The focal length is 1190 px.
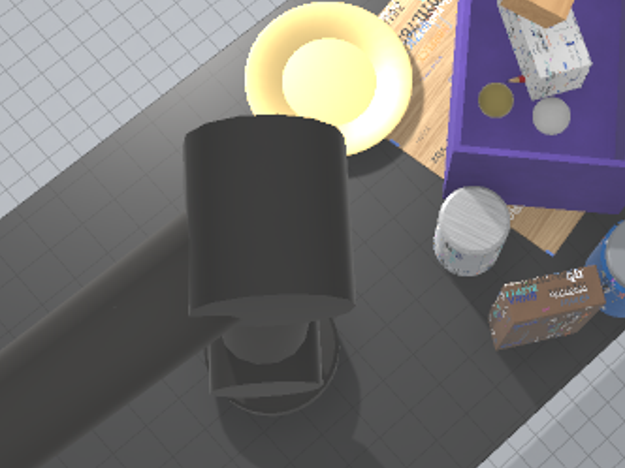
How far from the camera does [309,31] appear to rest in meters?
1.377

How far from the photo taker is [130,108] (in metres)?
2.256

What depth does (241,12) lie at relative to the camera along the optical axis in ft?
7.530

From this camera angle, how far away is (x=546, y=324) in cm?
117.4

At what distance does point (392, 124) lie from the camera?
1.339m

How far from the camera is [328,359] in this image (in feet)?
4.130

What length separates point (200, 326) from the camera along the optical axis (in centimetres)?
78.4

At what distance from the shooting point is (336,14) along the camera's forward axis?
4.517ft

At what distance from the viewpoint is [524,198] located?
1.294m
